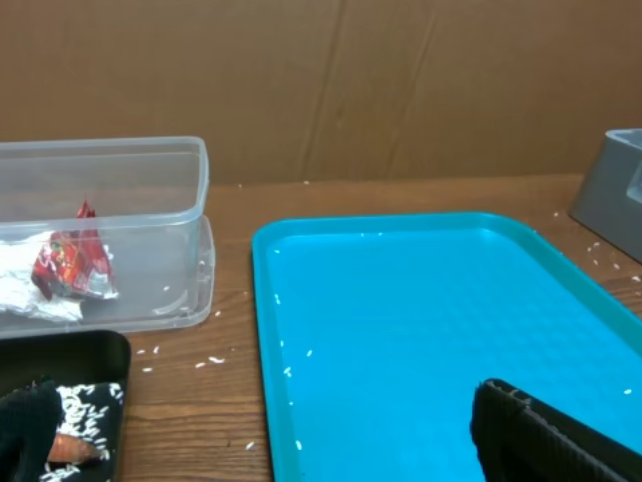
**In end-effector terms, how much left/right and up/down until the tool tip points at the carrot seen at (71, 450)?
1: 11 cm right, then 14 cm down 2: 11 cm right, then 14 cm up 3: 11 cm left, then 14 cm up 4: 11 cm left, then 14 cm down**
4: 11 cm left, then 14 cm down

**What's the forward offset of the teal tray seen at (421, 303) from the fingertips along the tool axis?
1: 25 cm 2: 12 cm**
1: 25 cm

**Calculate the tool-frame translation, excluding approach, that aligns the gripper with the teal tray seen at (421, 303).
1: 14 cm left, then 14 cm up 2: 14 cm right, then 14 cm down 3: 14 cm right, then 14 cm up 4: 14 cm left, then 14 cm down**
2: 14 cm right, then 14 cm down

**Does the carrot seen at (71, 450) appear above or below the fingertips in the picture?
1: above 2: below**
2: below

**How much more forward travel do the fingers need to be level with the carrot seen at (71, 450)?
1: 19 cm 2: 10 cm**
2: 10 cm

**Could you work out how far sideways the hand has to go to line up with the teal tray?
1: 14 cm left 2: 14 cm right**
2: 14 cm right

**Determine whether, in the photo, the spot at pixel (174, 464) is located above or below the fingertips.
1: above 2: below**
2: below

